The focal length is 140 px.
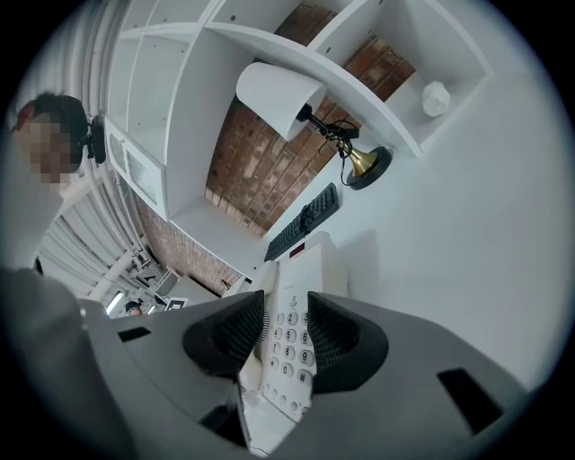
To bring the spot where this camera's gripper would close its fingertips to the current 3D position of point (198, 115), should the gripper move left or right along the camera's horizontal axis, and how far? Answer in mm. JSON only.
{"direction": "left", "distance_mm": 268}

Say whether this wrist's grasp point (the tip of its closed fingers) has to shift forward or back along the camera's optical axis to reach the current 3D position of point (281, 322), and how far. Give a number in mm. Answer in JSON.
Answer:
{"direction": "forward", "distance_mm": 37}

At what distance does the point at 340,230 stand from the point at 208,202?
0.696 meters

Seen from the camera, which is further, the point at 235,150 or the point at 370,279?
the point at 235,150

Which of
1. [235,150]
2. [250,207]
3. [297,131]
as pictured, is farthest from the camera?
[250,207]

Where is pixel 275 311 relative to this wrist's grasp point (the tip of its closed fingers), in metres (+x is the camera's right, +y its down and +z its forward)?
(-0.011, 0.059, 0.060)

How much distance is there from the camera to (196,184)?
1.819 ft

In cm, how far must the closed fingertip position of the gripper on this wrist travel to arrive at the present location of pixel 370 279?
12.2

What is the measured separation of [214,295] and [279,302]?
2.553m

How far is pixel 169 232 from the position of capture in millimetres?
1283

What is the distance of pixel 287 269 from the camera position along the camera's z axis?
0.643 feet

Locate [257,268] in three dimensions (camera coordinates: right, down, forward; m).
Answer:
(-0.154, 0.194, 0.640)

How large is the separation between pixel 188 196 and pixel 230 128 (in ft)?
1.204

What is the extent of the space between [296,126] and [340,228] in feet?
0.882

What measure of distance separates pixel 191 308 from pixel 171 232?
1.767 metres

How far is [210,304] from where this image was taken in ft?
0.222

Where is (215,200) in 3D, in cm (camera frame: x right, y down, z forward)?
(-45.4, -17.1, 77.0)

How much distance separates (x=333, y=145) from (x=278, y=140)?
0.705 feet

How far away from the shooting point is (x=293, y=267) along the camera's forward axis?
0.185 meters

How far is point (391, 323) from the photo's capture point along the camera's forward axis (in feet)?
0.154

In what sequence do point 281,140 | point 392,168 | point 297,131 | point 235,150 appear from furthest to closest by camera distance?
point 235,150 → point 281,140 → point 297,131 → point 392,168

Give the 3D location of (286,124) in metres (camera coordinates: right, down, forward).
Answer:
(-0.005, -0.210, 0.235)

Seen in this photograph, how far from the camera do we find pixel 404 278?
11.4cm

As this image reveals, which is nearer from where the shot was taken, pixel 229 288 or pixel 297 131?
pixel 297 131

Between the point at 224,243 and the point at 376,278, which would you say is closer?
the point at 376,278

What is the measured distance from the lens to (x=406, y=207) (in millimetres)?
156

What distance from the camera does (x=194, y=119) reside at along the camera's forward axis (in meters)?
0.294
